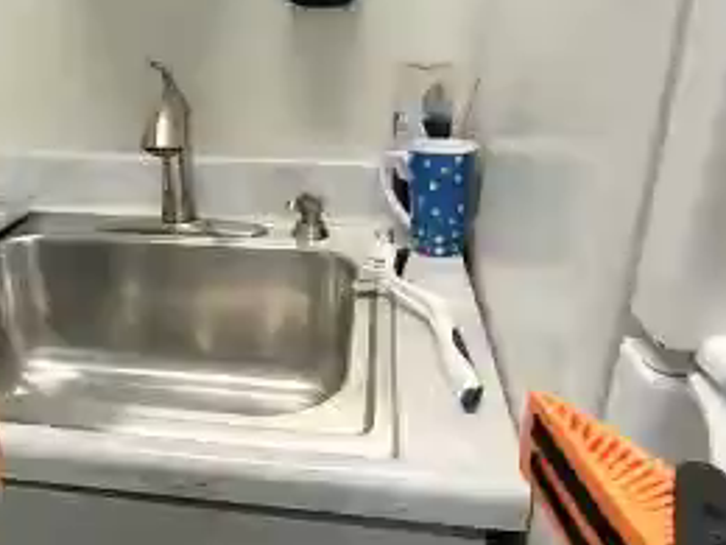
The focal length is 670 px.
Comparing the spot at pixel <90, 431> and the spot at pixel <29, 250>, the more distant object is the spot at pixel <29, 250>.
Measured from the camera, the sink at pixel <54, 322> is 92.5 centimetres away.
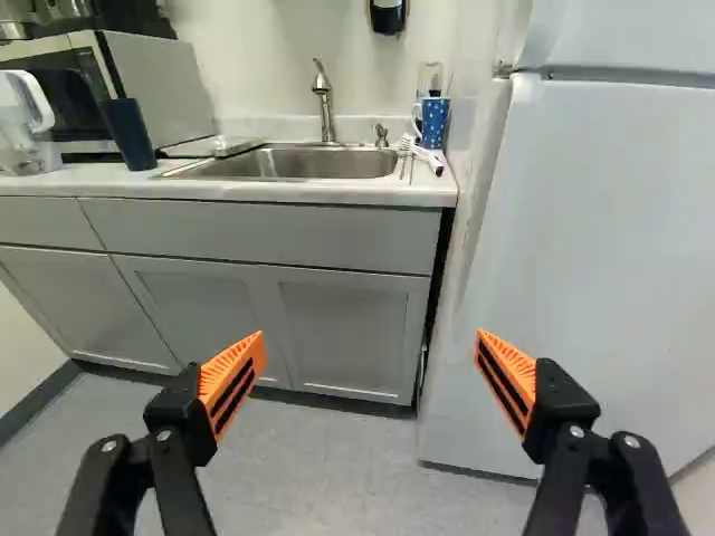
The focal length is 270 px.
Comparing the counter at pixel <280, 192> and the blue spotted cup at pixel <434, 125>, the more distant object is the blue spotted cup.
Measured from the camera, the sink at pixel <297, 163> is 96.0 centimetres away.
